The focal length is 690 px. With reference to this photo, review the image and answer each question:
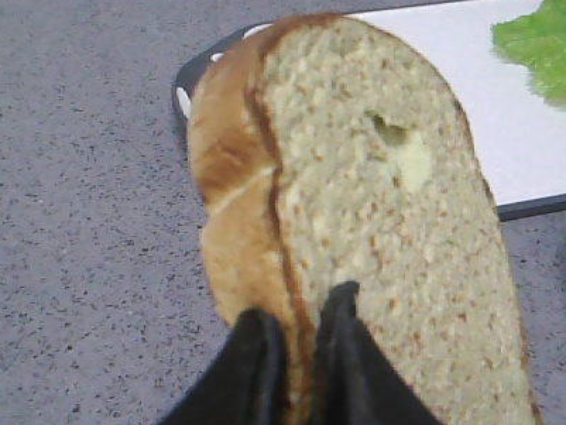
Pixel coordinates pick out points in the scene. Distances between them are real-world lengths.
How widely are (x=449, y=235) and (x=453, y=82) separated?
0.335 meters

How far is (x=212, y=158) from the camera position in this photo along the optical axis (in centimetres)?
12.6

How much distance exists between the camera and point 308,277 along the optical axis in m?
0.119

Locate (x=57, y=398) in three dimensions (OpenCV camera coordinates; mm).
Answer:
(-95, 78, 296)

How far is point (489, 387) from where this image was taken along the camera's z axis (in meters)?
0.162

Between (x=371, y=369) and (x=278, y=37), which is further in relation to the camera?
(x=278, y=37)

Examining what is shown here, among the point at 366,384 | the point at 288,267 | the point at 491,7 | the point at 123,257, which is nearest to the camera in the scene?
the point at 366,384

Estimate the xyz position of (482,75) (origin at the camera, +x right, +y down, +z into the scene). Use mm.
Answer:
(139, -96, 479)

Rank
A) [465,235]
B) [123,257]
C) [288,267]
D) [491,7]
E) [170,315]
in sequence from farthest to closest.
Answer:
[491,7]
[123,257]
[170,315]
[465,235]
[288,267]

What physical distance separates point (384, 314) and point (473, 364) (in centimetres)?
3.7

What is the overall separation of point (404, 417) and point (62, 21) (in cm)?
52.6

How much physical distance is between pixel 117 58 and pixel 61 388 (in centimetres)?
27.6

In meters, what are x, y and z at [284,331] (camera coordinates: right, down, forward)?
(0.000, 0.020, 0.116)

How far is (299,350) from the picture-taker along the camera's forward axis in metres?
0.115

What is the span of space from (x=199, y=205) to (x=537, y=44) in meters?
0.266

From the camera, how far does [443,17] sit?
541 mm

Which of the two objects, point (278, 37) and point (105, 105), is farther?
point (105, 105)

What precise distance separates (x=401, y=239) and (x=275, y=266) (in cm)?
3.8

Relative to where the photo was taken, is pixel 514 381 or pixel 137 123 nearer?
pixel 514 381

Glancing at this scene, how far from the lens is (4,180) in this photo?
1.319 ft

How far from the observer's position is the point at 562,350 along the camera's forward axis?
12.22 inches

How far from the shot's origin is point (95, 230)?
0.372 meters

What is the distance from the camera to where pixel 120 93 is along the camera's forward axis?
468 mm
